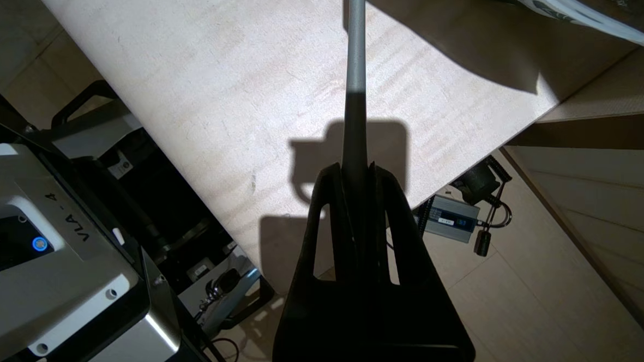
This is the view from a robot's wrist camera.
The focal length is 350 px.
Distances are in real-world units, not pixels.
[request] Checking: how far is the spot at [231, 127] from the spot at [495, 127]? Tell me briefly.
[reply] The distance is about 15.4 cm.
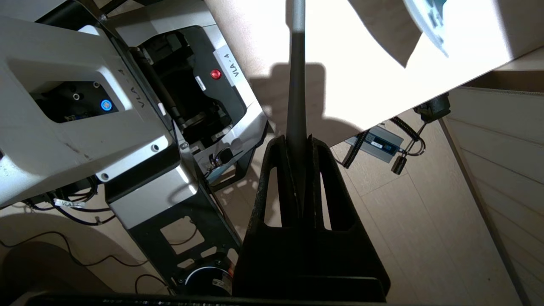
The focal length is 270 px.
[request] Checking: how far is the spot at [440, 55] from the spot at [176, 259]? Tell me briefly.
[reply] The distance is about 47.0 cm.
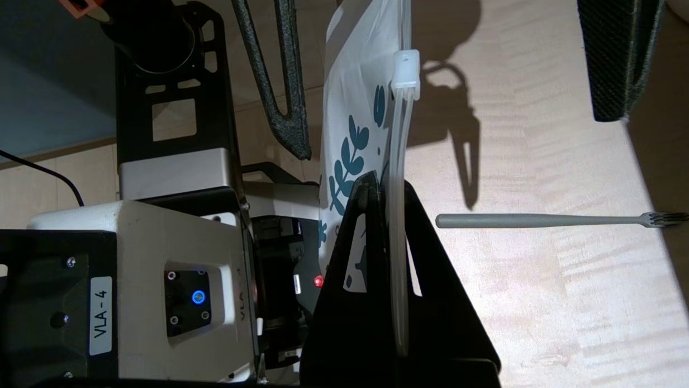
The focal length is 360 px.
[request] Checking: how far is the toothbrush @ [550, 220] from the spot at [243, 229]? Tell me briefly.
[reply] The distance is about 35.3 cm.
